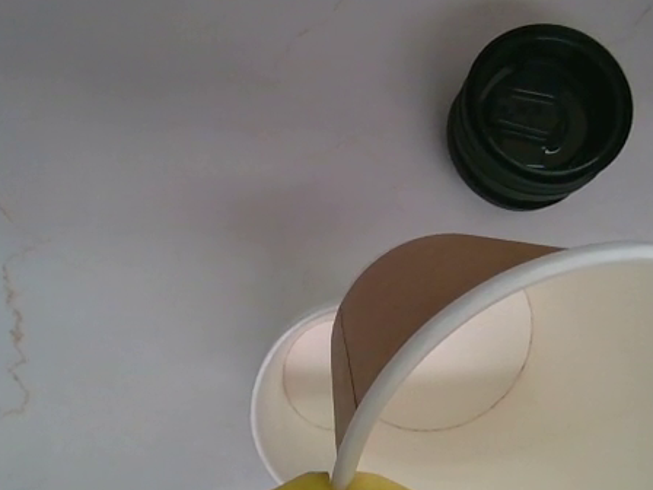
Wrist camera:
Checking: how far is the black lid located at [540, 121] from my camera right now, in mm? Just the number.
316

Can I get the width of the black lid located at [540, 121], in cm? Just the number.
9.9

